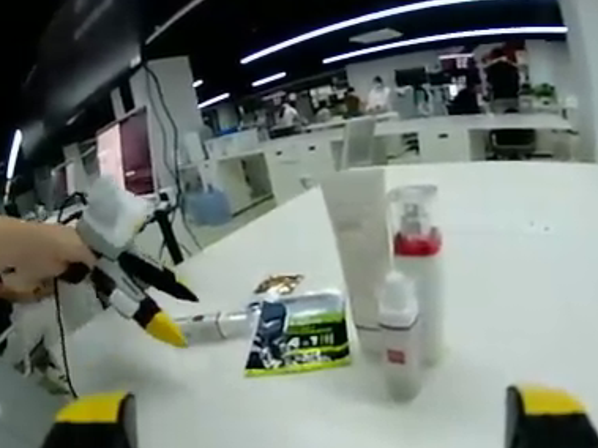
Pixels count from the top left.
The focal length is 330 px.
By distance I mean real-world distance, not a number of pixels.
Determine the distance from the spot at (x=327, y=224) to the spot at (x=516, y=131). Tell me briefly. Somewhere around 291.8 cm.
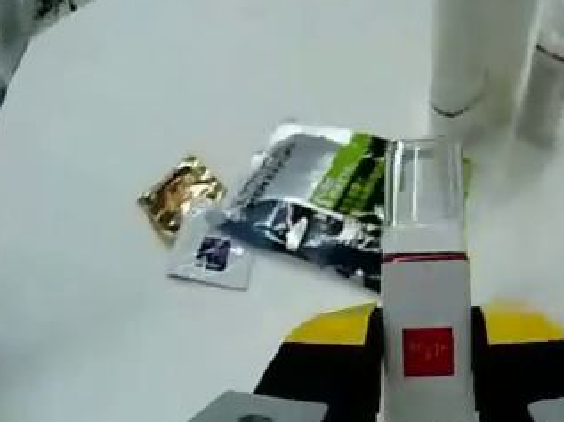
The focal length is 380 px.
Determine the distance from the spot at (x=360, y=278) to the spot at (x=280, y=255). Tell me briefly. Somewhere around 5.3 cm.
